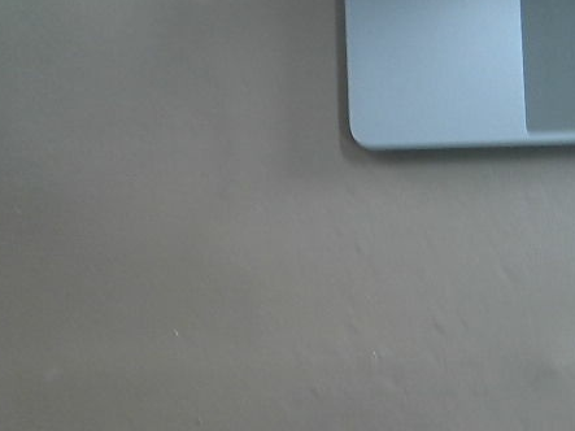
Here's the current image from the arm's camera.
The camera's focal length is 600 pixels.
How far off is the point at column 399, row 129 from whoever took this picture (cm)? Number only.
29.4
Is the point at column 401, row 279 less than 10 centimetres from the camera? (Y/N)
N.
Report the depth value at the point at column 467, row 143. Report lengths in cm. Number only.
29.3
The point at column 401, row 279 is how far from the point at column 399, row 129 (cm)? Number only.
7.4
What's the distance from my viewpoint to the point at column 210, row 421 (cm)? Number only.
29.0
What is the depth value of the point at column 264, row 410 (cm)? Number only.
28.9
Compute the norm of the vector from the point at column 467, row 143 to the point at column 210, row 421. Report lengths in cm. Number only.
18.3
